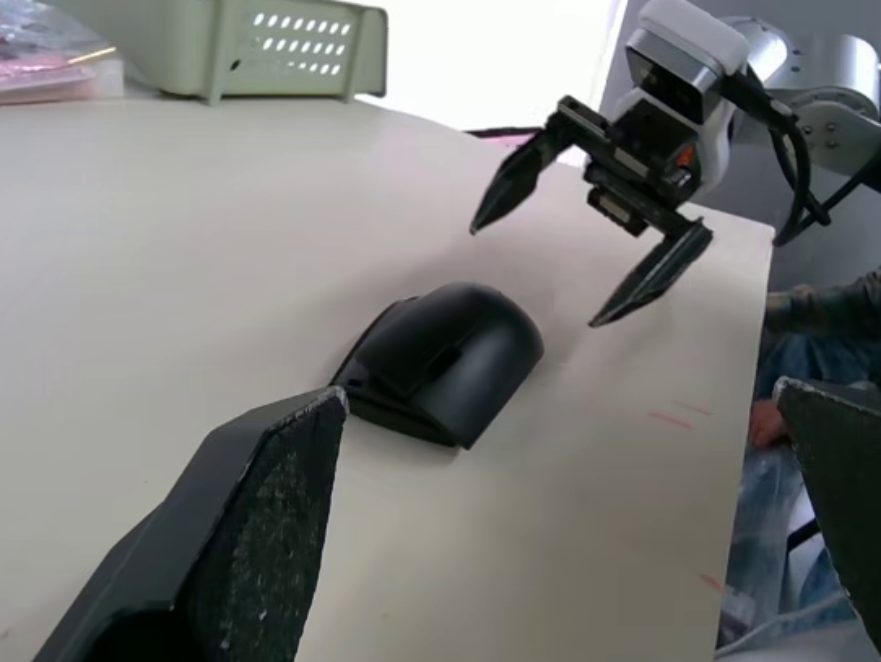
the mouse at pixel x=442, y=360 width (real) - 6 cm.
